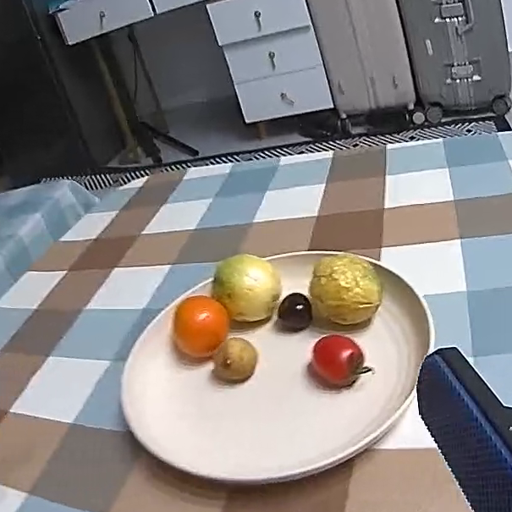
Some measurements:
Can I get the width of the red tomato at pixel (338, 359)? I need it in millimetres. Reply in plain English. To fit around the red tomato at pixel (338, 359), the fingers should spread 31 mm.
